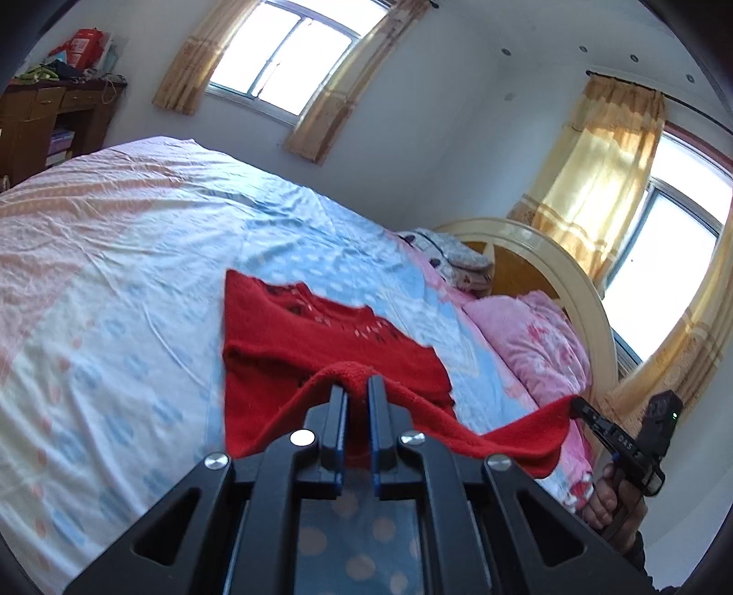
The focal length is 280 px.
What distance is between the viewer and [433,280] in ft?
3.93

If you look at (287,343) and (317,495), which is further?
(287,343)

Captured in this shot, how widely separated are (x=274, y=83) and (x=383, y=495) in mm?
2477

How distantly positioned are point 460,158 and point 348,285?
211.0 centimetres

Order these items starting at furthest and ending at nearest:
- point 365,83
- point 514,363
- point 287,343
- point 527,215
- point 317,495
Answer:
point 365,83 → point 527,215 → point 514,363 → point 287,343 → point 317,495

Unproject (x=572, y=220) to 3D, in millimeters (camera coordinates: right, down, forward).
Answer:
(1179, -503, 1144)

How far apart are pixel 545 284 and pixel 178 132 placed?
2.68 meters

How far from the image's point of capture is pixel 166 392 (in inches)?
8.38

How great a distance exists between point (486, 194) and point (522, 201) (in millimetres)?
374

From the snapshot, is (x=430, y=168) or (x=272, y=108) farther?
(x=430, y=168)

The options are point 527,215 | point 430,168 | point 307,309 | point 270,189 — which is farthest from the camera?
point 430,168

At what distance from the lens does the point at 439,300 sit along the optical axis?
3.262 feet

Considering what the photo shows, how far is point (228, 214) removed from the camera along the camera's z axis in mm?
589

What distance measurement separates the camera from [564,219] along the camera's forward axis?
1.20m

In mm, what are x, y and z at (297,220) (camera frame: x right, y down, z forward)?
(-186, -282, 817)

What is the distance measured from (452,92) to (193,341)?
9.201ft

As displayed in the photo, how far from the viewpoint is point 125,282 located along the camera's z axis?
269 mm

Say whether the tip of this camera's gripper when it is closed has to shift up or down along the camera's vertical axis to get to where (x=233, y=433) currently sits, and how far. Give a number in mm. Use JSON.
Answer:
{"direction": "down", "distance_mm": 76}

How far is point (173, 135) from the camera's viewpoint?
1493mm

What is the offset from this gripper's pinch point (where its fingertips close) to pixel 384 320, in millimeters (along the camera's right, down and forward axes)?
(53, -18, 441)

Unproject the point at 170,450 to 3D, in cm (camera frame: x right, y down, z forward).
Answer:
(-15.9, 11.7, 17.6)

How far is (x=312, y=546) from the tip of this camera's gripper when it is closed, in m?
0.18

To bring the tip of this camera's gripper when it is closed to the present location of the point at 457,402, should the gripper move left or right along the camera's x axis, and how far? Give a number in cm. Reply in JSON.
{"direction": "right", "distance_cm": 19.2}

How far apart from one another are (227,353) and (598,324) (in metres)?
1.37

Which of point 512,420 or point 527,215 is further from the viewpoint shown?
point 527,215

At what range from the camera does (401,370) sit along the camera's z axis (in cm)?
44.3

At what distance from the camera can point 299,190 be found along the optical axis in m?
1.31
